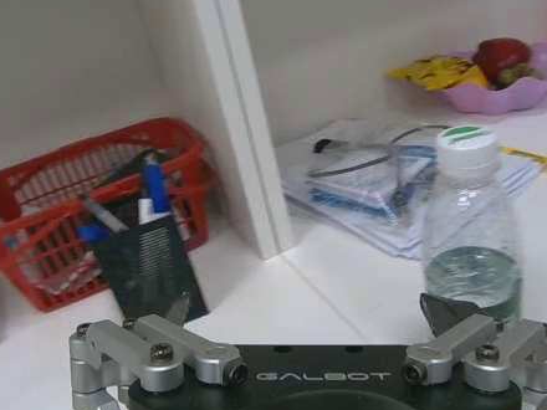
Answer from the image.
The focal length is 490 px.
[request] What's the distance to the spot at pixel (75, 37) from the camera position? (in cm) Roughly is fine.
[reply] 57 cm
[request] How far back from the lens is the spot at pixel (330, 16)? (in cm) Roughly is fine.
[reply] 71 cm
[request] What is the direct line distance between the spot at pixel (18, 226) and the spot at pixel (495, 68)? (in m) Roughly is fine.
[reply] 0.68 m
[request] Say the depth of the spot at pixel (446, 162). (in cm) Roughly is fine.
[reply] 26 cm
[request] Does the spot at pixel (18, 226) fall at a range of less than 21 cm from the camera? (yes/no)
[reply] No
